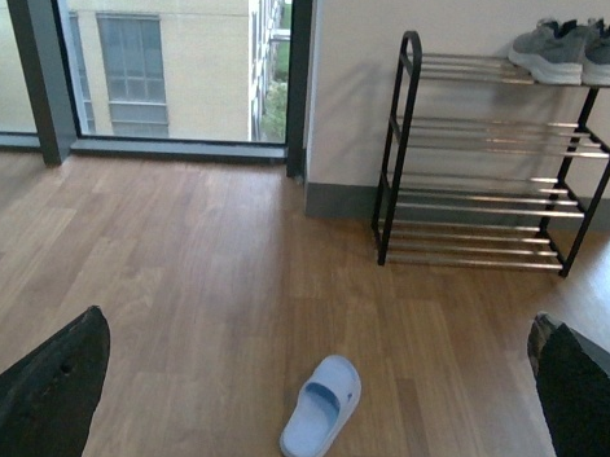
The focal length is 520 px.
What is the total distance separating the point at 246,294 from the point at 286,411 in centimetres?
30.6

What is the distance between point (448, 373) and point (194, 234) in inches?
27.04

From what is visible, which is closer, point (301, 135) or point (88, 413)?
point (88, 413)

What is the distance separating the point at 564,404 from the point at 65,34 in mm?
1815

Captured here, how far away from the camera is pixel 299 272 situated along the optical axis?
1200 mm

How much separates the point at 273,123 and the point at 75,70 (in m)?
0.695

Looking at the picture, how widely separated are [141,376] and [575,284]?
38.55 inches

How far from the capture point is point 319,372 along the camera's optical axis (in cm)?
90.0

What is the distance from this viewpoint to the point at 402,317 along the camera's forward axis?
43.03 inches

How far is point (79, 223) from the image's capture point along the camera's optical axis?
1322 mm

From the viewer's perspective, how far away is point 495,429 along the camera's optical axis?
35.06 inches

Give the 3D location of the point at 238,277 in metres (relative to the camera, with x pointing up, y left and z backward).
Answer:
(-0.112, 0.151, -1.174)

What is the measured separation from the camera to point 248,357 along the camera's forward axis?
97.9cm

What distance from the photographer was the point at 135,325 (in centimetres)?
102.9

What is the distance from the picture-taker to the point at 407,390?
943mm

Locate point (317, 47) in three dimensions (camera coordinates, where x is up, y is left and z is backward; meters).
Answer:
(0.419, -0.029, -1.190)

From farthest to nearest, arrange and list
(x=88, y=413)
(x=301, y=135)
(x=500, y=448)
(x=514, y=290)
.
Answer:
(x=301, y=135) → (x=514, y=290) → (x=500, y=448) → (x=88, y=413)

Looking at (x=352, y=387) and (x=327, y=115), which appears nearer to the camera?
(x=352, y=387)

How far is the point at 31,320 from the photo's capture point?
1021mm

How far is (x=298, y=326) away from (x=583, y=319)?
0.607m

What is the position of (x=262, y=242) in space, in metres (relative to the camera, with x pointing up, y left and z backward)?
(-0.035, 0.108, -1.295)

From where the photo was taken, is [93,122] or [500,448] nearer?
[500,448]

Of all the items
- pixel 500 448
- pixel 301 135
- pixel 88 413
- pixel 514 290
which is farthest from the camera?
pixel 301 135
